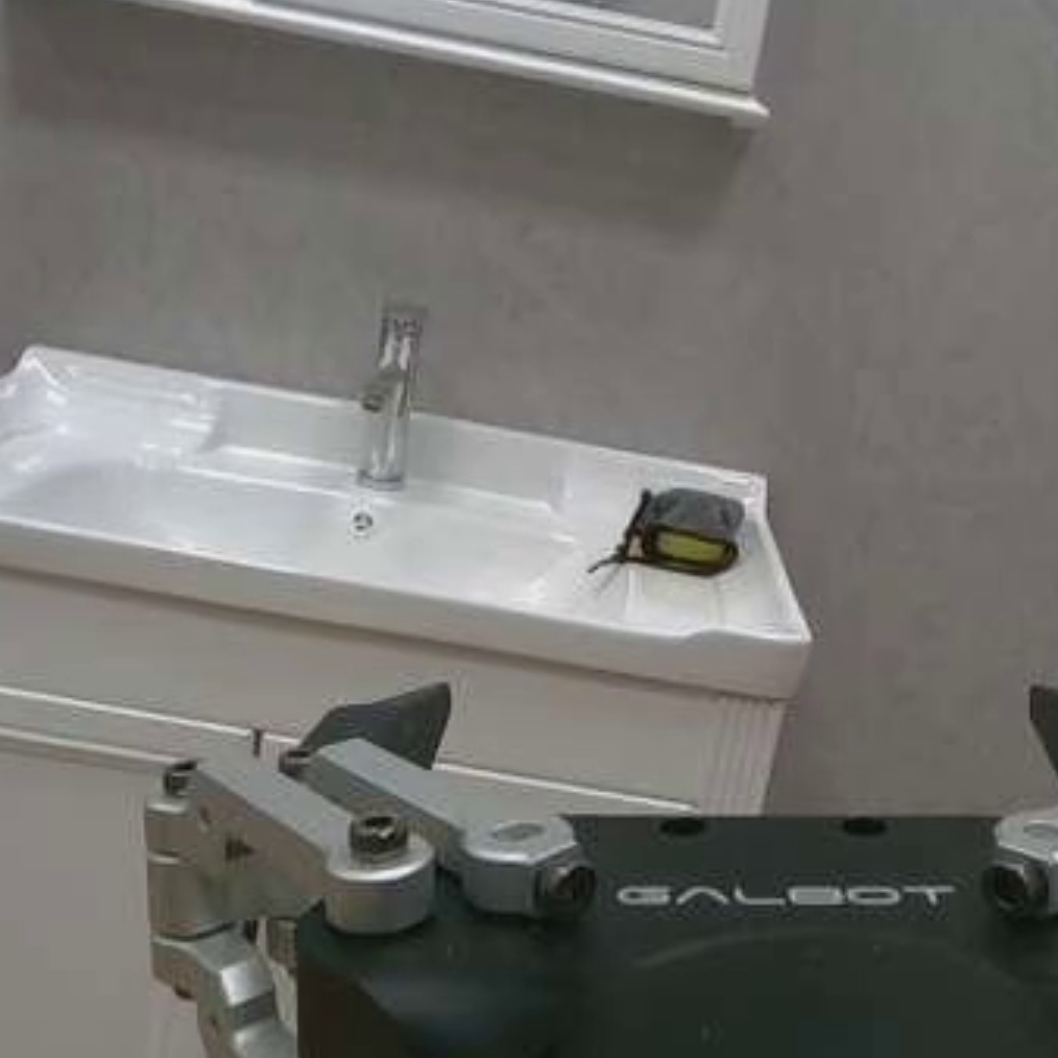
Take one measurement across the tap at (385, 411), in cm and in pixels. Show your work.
Physical size ≈ 19.3 cm
Edges: (376, 485), (400, 302)
Size in pixels = √((400 - 376)² + (485 - 302)²) = 185 px
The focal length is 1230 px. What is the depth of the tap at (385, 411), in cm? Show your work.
Distance from the camera = focal length · physical size / size in pixels = 1230 · 19.3 / 185 = 128.3 cm
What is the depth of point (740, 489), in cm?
132.3
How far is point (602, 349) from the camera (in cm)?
132.8
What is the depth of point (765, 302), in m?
1.323
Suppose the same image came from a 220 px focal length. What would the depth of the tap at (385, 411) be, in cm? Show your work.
Distance from the camera = focal length · physical size / size in pixels = 220 · 19.3 / 185 = 23.0 cm
